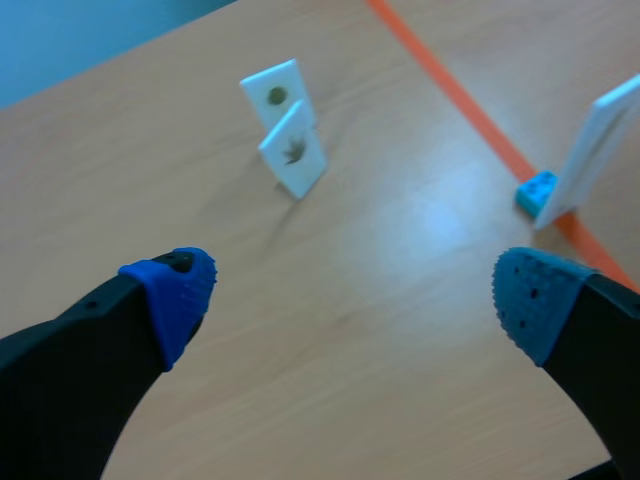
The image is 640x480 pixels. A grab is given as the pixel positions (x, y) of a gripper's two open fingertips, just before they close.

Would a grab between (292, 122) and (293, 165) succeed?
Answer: No

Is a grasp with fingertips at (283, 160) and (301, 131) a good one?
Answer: No

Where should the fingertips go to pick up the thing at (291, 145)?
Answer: [[259, 171], [323, 121]]

